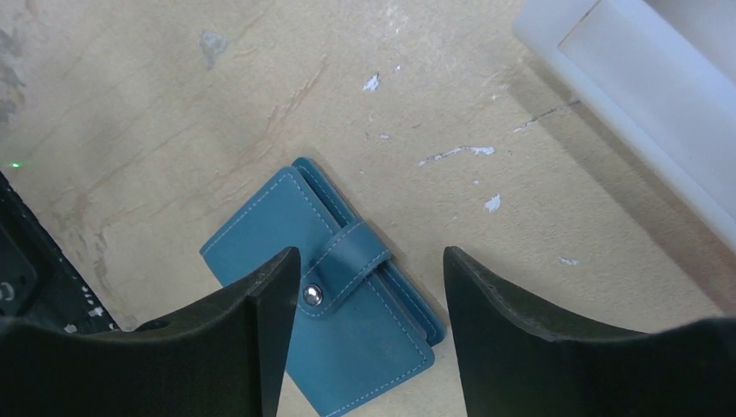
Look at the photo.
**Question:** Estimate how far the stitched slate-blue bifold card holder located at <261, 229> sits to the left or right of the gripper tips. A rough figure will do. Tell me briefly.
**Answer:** Something like 5 centimeters to the left.

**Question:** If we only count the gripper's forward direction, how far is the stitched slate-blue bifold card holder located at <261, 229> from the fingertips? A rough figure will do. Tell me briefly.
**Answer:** Estimated 2 centimeters.

